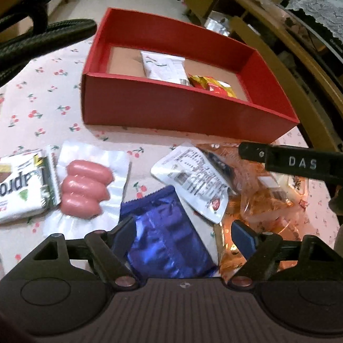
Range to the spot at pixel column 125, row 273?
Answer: 6.5 centimetres
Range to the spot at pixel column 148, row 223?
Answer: 15.4 centimetres
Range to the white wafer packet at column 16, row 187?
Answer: 13.1 centimetres
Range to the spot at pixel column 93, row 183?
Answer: 16.5 centimetres
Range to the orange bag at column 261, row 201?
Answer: 20.5 centimetres
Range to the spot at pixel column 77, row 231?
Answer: 14.9 centimetres
